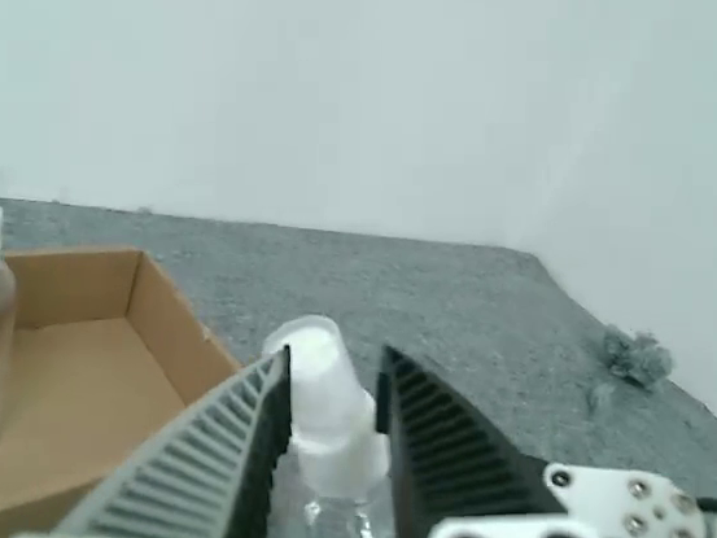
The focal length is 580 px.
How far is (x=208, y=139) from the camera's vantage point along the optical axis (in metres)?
0.604

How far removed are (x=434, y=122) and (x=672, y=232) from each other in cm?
32.4

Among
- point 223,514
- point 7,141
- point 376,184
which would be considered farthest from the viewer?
point 376,184

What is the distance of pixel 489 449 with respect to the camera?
0.317 feet

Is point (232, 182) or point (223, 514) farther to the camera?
point (232, 182)

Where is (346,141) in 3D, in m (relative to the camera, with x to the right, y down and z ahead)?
(-0.013, -0.146, 0.671)

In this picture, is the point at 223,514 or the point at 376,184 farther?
the point at 376,184

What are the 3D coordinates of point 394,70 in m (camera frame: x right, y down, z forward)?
(0.040, -0.216, 0.640)

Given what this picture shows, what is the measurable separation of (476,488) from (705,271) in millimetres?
716

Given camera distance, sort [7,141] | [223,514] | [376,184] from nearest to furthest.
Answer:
[223,514], [7,141], [376,184]

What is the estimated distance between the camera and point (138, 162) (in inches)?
23.16

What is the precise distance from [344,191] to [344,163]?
0.037 metres

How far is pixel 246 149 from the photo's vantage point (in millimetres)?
628

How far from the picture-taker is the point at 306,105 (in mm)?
624

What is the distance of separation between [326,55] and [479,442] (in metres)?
0.561

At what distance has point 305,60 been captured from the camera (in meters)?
0.594

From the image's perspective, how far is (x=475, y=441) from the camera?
9.8cm

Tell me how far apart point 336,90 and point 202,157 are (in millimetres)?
159

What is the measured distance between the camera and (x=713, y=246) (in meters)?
0.681

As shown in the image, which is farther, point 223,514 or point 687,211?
point 687,211

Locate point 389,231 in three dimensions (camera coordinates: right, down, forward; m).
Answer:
(0.042, -0.050, 0.782)

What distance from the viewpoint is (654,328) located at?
74.7 cm

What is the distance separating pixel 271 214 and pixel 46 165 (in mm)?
237
